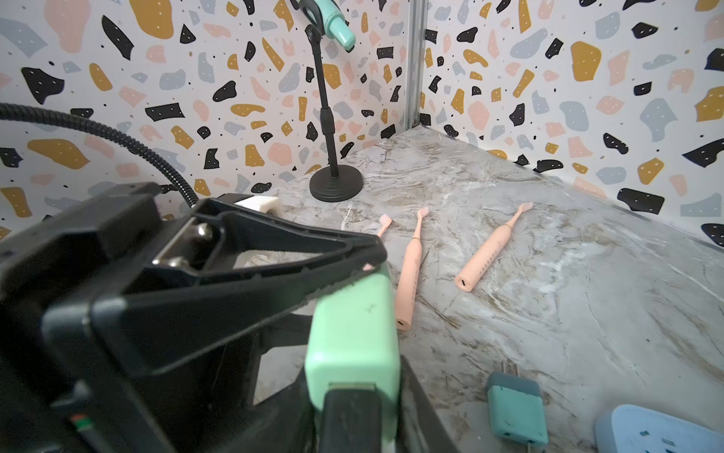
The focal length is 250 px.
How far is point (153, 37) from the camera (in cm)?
40.2
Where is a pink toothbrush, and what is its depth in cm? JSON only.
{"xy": [468, 277], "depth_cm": 33.0}
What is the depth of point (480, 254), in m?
0.357
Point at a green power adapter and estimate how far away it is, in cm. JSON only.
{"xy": [516, 412], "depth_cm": 22.4}
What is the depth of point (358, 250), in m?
0.096
